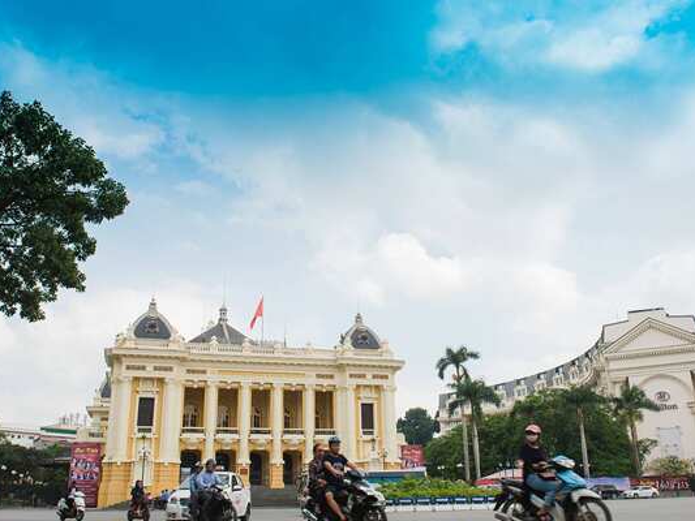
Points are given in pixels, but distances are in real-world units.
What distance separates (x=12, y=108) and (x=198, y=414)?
43.5 meters

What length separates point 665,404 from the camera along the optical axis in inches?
2540

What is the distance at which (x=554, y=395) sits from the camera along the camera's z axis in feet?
200

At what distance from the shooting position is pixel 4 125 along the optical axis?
54.7 feet

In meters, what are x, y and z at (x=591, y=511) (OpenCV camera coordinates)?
(2.88, 2.97, 8.01)

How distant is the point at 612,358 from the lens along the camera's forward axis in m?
67.2

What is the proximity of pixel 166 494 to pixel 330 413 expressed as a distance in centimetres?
2312

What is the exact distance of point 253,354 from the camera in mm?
54466

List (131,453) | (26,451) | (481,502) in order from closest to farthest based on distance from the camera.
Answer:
(481,502)
(131,453)
(26,451)

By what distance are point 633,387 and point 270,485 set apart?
3094 cm

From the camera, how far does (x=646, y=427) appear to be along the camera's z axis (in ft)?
211

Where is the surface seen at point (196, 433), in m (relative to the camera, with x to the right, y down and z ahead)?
(-11.78, 13.45, 52.40)

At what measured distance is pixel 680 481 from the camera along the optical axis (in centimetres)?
5336

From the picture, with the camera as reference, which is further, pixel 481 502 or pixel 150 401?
pixel 150 401

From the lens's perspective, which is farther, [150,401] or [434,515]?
[150,401]

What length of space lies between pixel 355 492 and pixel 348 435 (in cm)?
4643

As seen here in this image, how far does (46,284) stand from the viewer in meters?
18.3

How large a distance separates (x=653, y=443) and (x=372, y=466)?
27.9 metres

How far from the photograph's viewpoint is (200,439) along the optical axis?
51.9 meters

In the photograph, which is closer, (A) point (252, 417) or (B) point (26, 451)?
(A) point (252, 417)

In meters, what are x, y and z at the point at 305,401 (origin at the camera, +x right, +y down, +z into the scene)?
(-3.41, 11.55, 55.03)

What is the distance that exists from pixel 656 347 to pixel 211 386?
42.8m

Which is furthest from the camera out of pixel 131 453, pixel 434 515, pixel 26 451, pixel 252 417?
pixel 26 451
